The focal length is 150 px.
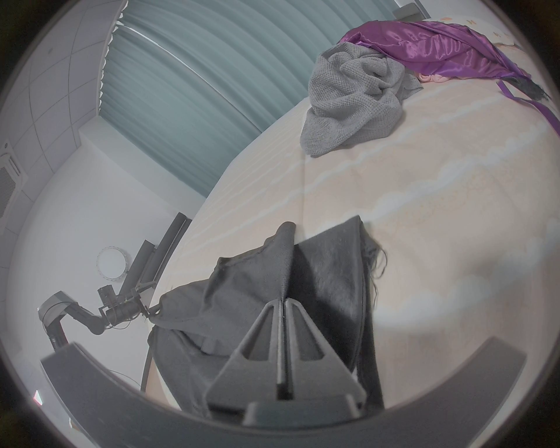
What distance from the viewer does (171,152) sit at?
1.705m

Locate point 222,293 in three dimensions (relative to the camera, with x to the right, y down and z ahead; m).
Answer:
(-0.072, 0.087, 0.173)

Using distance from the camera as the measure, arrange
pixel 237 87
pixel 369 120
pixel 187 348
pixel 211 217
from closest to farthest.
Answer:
1. pixel 369 120
2. pixel 187 348
3. pixel 211 217
4. pixel 237 87

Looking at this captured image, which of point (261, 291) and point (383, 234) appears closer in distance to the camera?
point (383, 234)

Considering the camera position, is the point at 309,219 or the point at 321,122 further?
the point at 321,122

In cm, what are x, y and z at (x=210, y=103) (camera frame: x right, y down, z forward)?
(-70.1, -122.0, 119.8)

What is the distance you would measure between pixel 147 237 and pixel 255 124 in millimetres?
2081

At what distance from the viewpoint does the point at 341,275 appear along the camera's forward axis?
0.298 ft

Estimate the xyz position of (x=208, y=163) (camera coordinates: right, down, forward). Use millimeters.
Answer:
(-925, -786, 1785)

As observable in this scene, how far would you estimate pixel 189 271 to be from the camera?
0.376 meters

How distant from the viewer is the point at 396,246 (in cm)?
8.3

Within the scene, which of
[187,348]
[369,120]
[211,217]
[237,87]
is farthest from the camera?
[237,87]

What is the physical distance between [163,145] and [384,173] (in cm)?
247.1

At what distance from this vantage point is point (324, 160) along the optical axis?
7.76 inches

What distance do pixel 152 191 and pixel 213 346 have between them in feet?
8.048

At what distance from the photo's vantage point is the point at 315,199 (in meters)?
0.168

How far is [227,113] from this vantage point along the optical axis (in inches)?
50.38

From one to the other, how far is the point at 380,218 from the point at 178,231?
244.4 cm

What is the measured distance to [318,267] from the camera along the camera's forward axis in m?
0.107

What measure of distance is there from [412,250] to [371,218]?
40mm

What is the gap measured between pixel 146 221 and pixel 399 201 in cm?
260.4

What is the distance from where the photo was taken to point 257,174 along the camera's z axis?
15.58 inches

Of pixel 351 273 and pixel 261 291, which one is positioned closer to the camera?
pixel 351 273
